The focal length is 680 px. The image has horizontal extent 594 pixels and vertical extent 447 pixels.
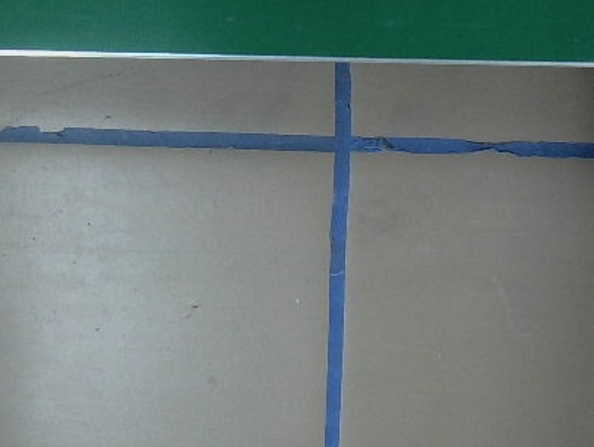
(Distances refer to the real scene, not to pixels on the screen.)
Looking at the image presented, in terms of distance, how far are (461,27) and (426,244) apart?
0.493 ft

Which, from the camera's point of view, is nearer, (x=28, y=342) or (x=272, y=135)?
(x=272, y=135)

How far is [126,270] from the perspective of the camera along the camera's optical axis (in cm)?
45.8

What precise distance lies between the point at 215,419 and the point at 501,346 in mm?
203

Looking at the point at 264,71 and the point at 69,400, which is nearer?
the point at 264,71

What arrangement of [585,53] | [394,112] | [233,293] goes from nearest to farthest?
[585,53]
[394,112]
[233,293]

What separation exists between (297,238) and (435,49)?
15.8 centimetres

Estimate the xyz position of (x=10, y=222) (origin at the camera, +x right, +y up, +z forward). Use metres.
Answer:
(-0.186, 0.001, 0.457)

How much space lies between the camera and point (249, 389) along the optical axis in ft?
1.537

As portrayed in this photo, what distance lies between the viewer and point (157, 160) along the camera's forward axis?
0.444 metres

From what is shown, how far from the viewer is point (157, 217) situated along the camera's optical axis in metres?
0.451

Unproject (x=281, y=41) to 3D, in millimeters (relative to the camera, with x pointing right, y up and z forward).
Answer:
(-8, 93, 351)

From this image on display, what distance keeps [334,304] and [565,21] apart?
22.3 centimetres

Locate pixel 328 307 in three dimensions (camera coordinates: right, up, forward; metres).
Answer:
(0.021, -0.056, 0.454)

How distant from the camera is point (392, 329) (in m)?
0.454

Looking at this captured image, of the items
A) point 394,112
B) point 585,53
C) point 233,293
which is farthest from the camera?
point 233,293

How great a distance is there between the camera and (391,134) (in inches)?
16.97

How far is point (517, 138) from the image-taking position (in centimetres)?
42.6

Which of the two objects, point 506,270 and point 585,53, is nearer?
point 585,53

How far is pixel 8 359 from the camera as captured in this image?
1.559ft

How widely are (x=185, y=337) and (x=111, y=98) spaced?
0.162 m

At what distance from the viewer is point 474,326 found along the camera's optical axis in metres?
0.450

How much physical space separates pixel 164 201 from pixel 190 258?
0.041 m
